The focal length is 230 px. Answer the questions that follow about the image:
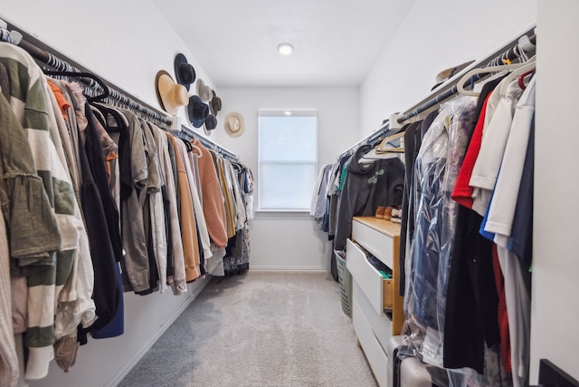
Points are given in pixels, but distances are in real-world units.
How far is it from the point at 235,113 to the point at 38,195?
2.85m

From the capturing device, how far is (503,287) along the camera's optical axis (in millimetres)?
584

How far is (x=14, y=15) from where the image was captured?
854mm

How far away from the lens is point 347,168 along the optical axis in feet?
5.83

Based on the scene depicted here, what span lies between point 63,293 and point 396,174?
1.90 metres

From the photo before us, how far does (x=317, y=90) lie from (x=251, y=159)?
1.30 meters

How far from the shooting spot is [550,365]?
0.40 m

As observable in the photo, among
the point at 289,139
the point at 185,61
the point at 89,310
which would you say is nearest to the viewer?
the point at 89,310

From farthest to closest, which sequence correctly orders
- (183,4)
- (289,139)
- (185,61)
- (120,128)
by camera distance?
1. (289,139)
2. (185,61)
3. (183,4)
4. (120,128)

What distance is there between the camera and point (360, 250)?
1437mm

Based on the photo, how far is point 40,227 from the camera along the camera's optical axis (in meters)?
0.46

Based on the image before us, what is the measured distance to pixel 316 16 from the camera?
184 cm

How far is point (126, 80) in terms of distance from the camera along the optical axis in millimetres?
1437

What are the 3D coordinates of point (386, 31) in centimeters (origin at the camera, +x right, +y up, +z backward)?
(86, 143, -202)

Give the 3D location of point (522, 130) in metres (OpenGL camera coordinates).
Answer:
(0.51, 0.14, -0.50)

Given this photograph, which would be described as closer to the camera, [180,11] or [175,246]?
[175,246]

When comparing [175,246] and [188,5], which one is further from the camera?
[188,5]

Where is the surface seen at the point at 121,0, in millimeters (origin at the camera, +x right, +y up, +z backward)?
(-1019, 1170, -1391)

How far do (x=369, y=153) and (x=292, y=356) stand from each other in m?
1.72

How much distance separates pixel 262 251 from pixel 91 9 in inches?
107

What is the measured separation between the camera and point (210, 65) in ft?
8.45

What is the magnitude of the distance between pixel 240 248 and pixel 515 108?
2.44 m

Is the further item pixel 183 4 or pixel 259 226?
pixel 259 226
